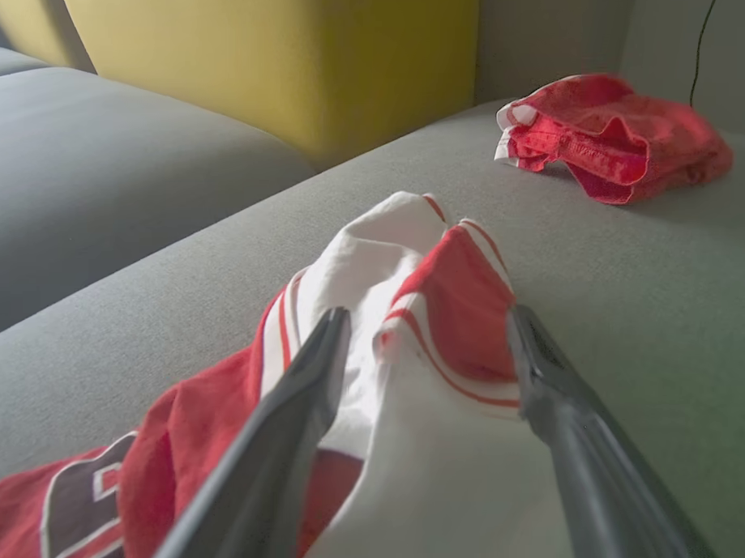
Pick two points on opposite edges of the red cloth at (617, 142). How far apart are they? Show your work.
Real size ~ 17.3 cm
Endpoints: (512, 102), (710, 179)
Size in pixels = sqrt((710 - 512)**2 + (179 - 102)**2) = 212 px
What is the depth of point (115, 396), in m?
0.189
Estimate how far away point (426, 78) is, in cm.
59.5
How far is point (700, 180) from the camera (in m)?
0.318
